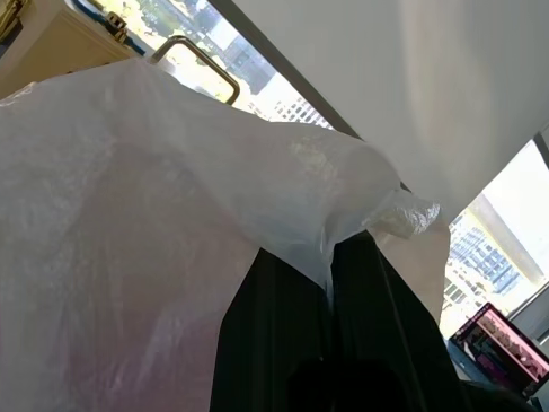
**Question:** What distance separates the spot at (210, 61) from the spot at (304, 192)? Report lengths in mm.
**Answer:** 384 millimetres

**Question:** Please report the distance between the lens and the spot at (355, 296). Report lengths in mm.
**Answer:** 69 millimetres

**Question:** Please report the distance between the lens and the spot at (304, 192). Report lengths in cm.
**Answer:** 8 centimetres

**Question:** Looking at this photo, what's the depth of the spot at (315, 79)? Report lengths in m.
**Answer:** 0.93 metres

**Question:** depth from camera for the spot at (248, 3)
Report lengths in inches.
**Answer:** 30 inches

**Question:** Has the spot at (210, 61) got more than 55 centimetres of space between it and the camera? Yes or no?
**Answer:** no

